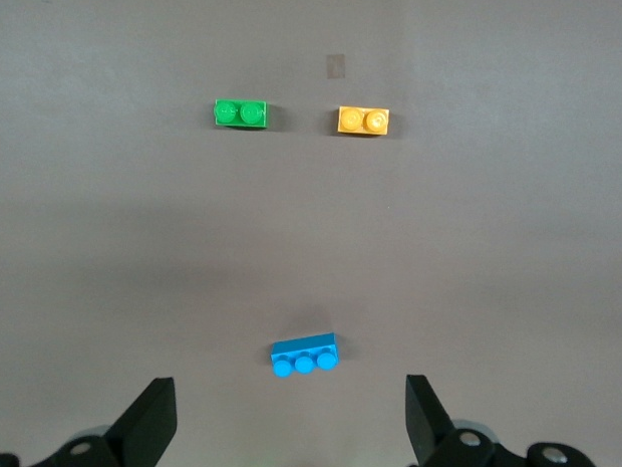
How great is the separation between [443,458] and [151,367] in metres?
0.598

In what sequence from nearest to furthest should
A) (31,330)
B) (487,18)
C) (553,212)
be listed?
(487,18) → (553,212) → (31,330)

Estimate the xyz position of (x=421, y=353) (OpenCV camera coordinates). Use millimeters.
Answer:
(171, 184, 594)

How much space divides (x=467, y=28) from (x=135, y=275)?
56.6cm

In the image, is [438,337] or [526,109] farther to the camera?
[438,337]

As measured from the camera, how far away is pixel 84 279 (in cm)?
57.3

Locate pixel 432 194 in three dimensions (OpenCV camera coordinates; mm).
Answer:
(170, -55, 541)

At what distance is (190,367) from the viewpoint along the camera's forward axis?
603mm

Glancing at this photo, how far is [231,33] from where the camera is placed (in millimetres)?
500

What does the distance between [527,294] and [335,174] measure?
13.34 inches

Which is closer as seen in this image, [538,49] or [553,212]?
[538,49]

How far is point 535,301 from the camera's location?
0.574 meters

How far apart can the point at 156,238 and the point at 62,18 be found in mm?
302

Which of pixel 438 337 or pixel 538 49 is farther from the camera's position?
pixel 438 337

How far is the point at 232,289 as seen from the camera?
57.4cm

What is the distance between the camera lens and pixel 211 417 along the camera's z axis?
0.623 meters

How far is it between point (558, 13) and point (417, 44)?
0.182 meters

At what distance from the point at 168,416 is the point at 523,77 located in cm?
56.3

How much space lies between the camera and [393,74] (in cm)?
50.9

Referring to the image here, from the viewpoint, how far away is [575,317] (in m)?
0.579

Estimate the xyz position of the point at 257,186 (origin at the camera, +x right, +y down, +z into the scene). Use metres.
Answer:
(-0.074, -0.065, 0.542)

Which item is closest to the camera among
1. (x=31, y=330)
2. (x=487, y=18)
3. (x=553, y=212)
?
(x=487, y=18)

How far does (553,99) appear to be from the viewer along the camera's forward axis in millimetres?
512
